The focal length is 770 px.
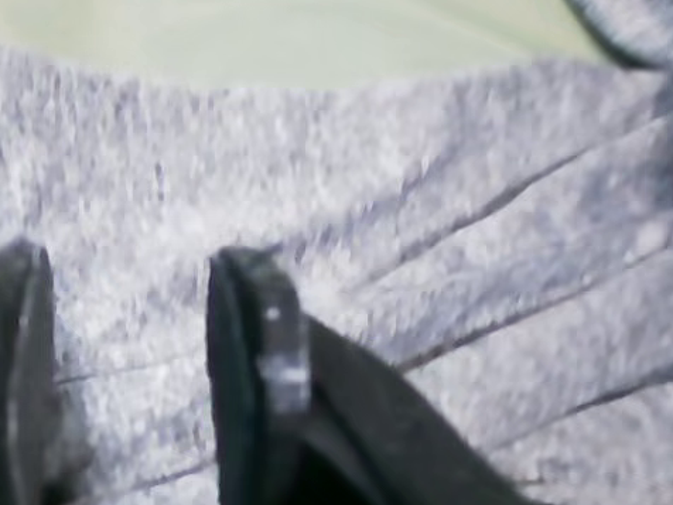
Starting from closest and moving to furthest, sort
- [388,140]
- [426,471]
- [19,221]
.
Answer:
[426,471] → [19,221] → [388,140]

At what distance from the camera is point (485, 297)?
25.0 cm

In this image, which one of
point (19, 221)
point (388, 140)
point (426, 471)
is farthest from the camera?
point (388, 140)

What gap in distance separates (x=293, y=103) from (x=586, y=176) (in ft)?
0.35

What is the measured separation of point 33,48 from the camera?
0.21 meters

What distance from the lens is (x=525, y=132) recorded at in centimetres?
28.5

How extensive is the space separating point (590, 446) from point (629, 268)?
0.209ft

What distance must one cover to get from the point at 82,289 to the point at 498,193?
141mm

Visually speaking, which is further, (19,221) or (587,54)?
(587,54)

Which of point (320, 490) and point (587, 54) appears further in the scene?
point (587, 54)

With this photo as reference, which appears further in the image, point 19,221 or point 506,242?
point 506,242

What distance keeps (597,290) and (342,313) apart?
92 millimetres

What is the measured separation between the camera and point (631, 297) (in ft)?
0.91

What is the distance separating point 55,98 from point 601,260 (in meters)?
0.18

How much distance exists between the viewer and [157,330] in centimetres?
19.8

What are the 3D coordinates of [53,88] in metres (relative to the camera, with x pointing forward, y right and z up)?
(0.200, -0.075, 0.044)

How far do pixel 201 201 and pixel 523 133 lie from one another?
0.12 metres

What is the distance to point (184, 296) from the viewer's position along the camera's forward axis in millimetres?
205

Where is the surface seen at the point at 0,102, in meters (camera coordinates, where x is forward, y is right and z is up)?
(0.189, -0.085, 0.039)

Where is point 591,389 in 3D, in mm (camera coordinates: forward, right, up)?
(264, 77, -44)

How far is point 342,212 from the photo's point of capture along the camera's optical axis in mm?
239

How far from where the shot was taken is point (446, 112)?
10.67 inches

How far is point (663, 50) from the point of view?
32.8 centimetres
